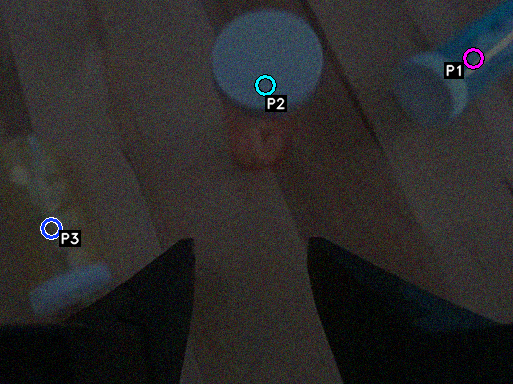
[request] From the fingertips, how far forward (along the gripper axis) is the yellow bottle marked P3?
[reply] approximately 2.4 cm
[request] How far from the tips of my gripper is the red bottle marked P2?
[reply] approximately 5.2 cm
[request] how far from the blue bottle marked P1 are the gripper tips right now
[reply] approximately 10.0 cm
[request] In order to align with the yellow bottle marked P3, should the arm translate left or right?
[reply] left
